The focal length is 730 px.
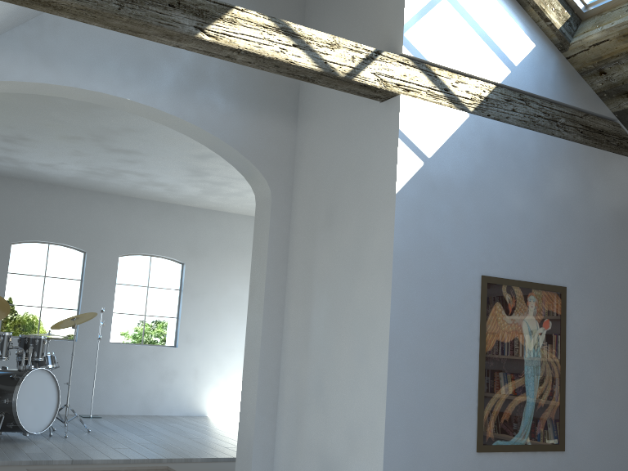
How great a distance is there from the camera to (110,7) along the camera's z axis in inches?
136

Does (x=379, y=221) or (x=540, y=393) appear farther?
(x=540, y=393)

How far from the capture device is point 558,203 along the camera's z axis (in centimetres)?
487

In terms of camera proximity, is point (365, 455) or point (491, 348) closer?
point (365, 455)

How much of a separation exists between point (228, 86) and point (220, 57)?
1224mm

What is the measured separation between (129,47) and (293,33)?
1393 millimetres

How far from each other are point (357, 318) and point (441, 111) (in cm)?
136

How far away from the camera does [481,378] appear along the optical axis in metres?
4.37

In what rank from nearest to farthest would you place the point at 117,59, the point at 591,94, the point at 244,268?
1. the point at 117,59
2. the point at 591,94
3. the point at 244,268

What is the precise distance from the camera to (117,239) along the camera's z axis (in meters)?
9.81

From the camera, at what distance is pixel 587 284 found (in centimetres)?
493

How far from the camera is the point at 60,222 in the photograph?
31.0ft

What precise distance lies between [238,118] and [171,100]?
503 millimetres

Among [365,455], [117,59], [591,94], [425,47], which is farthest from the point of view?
[591,94]

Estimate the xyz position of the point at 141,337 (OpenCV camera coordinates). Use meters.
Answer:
(-2.37, 1.40, 9.95)

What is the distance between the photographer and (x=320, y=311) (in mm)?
4751

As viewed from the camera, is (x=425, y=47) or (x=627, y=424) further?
(x=627, y=424)

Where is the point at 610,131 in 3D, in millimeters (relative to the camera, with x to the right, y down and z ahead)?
(2123, -747, 5240)

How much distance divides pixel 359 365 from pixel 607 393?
6.04 ft

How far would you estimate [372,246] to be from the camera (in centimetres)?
433

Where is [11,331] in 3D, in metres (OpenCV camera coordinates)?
(-3.83, 1.22, 9.11)

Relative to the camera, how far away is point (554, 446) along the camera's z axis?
4614mm

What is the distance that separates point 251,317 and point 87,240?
5076 mm
